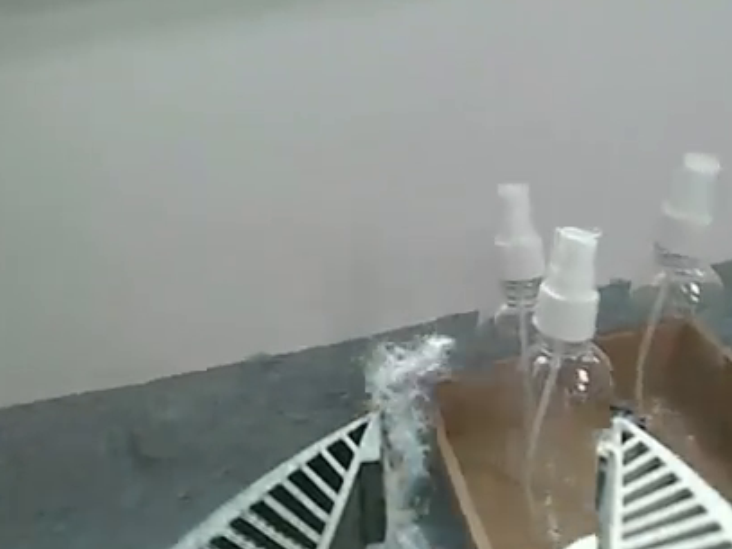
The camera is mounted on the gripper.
- Could you estimate how far pixel 0,427 is from the camera? Tell me briefly.
- The camera sees pixel 0,427 at a depth of 50.1 cm.
- quick q: pixel 621,359 farther from cam than pixel 299,378? Write 1 for yes and 0 for no.
- 0
- Pixel 450,20 is how far from the camera? Tell me briefly.
- The picture puts pixel 450,20 at a depth of 44.8 cm.
- For this image, determine the depth of pixel 11,116. Use a full sentence.
- In this image, the depth of pixel 11,116 is roughly 44.1 cm.
- Please give distance of pixel 286,153 from pixel 621,359. Tell me briefly.
- Pixel 286,153 and pixel 621,359 sit about 21.9 cm from each other.
- Distance of pixel 723,458 from the lens? Tell me briefly.
- Measured from the camera, pixel 723,458 is 38.0 cm away.
- What's the as-the-crow-flies distance from pixel 299,378 to pixel 450,20? Tell me briefly.
- From pixel 299,378 to pixel 450,20 it is 22.5 cm.
